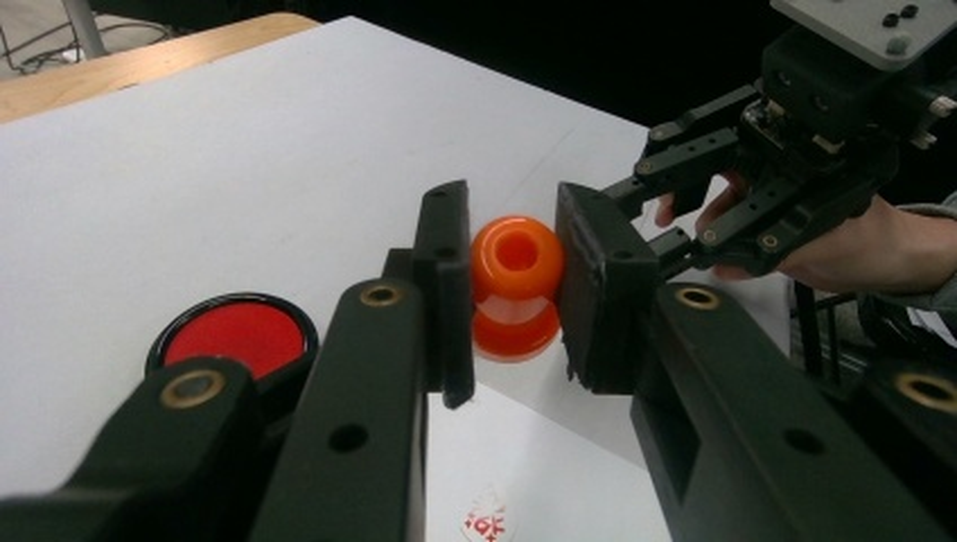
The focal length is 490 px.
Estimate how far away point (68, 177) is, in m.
0.29
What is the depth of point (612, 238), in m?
0.08
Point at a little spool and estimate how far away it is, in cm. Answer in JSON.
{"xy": [515, 247], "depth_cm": 9.8}
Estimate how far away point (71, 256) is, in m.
0.25
